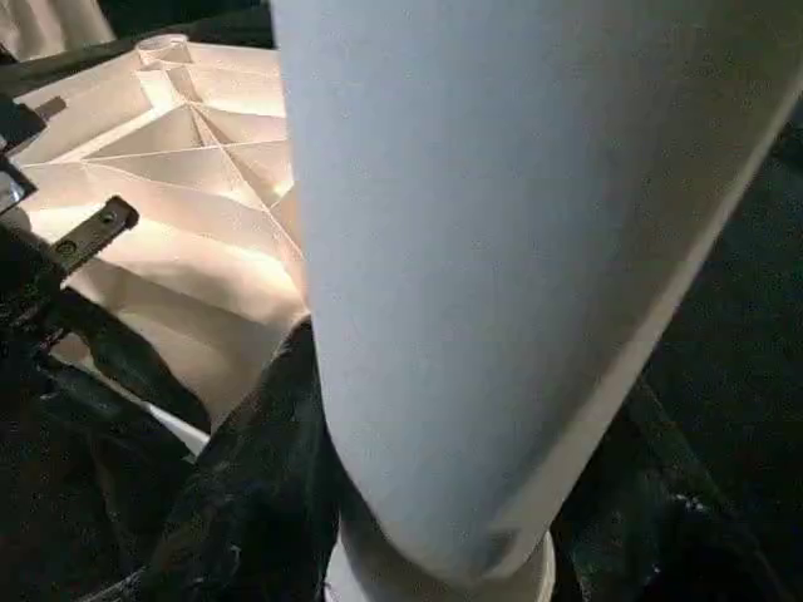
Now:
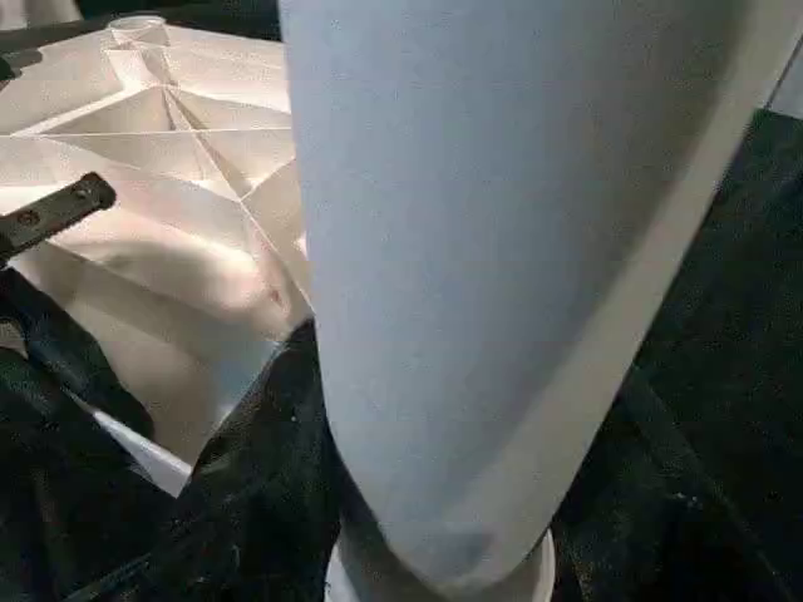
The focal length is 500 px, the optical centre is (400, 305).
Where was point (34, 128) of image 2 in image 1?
[77, 153]
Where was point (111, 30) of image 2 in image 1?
[138, 51]
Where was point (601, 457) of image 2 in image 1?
on the gripper
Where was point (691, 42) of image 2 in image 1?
on the gripper
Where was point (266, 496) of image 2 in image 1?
on the gripper
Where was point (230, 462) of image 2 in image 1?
on the gripper
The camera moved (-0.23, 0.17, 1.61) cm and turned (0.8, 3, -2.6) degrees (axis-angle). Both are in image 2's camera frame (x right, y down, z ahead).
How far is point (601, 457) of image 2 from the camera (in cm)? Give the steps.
Same point in image 1: it moves with the camera, so can't triangulate
Depth by eye: about 7.6 cm
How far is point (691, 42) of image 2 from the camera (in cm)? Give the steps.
Same point in image 1: it moves with the camera, so can't triangulate
Depth by eye: about 3.6 cm
